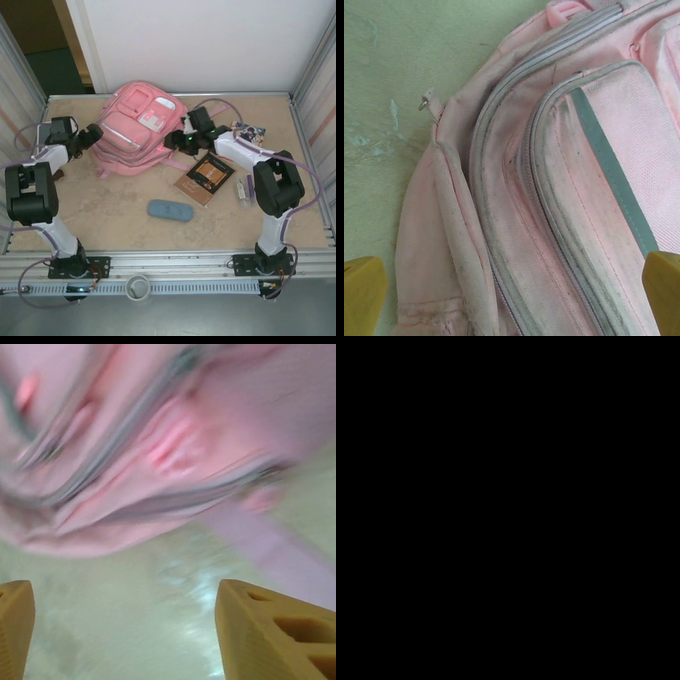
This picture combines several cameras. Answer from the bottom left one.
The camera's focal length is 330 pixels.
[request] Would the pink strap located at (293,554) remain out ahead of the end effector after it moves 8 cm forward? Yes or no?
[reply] No.
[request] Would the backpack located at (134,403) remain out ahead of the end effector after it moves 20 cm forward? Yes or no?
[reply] No.
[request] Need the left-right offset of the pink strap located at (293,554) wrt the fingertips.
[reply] 8.4 cm to the right.
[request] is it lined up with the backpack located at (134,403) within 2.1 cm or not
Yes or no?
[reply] No.
